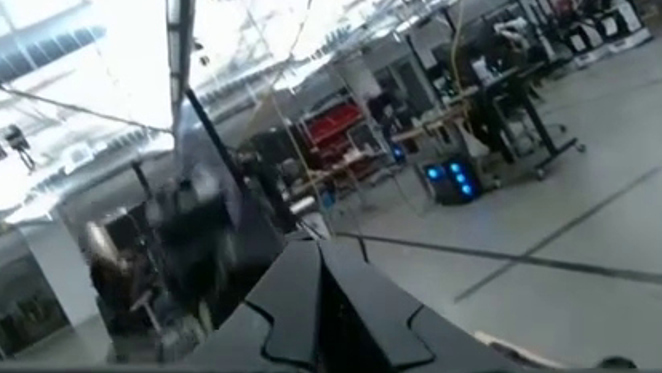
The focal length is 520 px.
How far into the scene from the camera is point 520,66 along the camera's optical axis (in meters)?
5.179

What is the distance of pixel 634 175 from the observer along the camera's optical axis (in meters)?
3.871

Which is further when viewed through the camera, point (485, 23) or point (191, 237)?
point (485, 23)

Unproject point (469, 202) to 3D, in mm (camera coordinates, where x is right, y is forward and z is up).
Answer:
(1292, 5149, -148)

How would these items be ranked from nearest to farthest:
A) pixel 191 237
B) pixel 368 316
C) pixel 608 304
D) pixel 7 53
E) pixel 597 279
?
pixel 368 316 → pixel 191 237 → pixel 608 304 → pixel 597 279 → pixel 7 53

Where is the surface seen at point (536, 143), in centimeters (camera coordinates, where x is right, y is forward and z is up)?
(200.8, 540.9, 43.2)

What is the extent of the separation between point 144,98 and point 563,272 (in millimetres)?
3659

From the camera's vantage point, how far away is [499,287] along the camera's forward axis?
329.5 centimetres

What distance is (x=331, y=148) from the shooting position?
539.8cm

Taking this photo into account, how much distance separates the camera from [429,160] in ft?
17.912

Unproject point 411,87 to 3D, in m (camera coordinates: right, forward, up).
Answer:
(0.816, 5.512, 1.030)

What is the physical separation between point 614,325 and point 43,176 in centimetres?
457.5

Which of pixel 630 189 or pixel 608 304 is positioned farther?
pixel 630 189

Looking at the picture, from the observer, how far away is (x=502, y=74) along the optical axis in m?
5.158

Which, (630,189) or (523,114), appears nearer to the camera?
(630,189)

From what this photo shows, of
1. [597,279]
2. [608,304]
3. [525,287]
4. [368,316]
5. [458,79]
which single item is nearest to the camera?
[368,316]

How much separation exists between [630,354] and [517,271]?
116.4 cm

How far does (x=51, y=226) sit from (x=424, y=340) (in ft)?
17.431

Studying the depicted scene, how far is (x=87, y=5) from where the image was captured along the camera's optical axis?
3.562 meters

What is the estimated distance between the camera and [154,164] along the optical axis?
16.449ft

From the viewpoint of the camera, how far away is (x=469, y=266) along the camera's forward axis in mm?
3765

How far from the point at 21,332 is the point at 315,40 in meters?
3.938

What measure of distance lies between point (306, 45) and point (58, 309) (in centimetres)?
349.0
